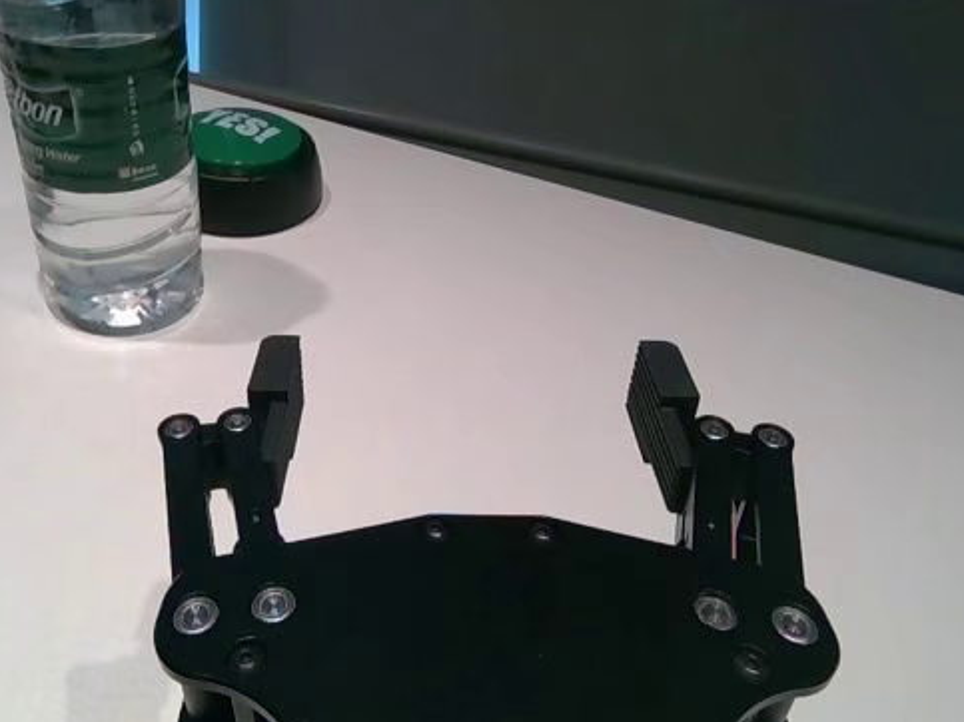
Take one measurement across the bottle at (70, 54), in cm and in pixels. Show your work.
Physical size ≈ 5.9 cm
Edges: (0, 62), (184, 42)
Apparent size = sqrt((184 - 0)^2 + (62 - 42)^2) = 185 px
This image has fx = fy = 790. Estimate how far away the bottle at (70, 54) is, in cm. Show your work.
Depth = focal length * physical size / apparent size = 790 * 5.9 / 185 = 25.2 cm
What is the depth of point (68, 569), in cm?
23.2
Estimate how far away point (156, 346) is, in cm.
31.4
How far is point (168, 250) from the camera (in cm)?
30.6
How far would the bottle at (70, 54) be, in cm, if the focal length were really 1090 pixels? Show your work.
Depth = focal length * physical size / apparent size = 1090 * 5.9 / 185 = 34.8 cm
